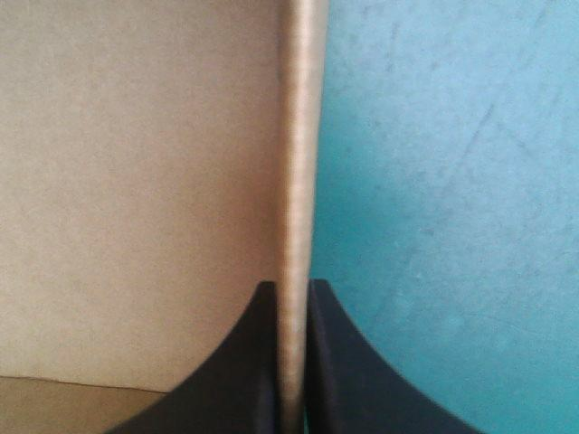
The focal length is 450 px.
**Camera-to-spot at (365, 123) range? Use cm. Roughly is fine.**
16

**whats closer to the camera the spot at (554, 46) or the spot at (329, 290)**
spot at (329, 290)

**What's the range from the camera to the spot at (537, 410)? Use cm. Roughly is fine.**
18

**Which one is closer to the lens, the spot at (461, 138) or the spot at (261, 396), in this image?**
spot at (261, 396)

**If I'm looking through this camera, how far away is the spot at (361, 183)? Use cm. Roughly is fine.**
16

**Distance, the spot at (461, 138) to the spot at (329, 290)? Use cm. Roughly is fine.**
8

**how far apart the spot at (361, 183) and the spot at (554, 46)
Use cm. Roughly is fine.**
8

